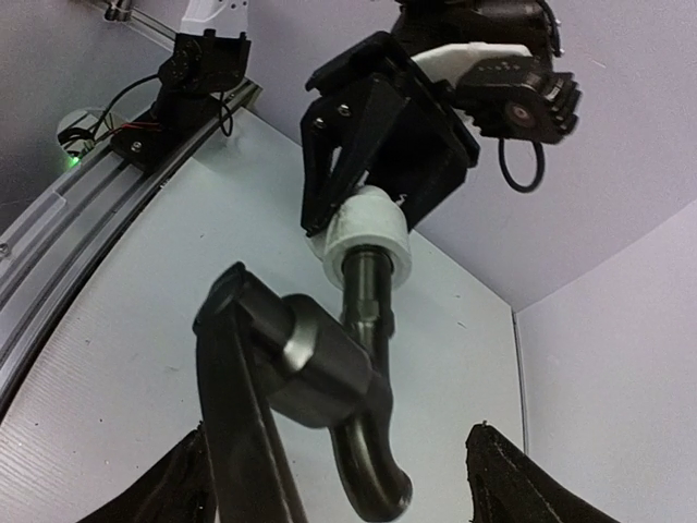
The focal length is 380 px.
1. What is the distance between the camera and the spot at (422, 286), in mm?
617 millimeters
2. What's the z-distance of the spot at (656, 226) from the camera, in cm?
60.6 centimeters
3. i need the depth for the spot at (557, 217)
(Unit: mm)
645 millimeters
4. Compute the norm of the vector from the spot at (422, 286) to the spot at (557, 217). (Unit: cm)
31.3 centimeters
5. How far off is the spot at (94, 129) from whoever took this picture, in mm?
370 millimeters
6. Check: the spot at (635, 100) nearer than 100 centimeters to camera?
Yes
